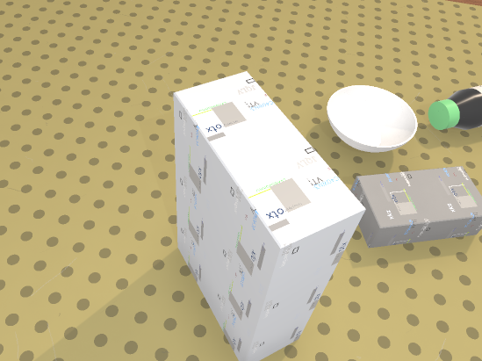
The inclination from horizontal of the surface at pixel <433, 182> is 0 deg.
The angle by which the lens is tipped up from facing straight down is 39 deg.
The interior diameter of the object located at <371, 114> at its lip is 9 centimetres.
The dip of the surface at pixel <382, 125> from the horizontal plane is 41 deg.
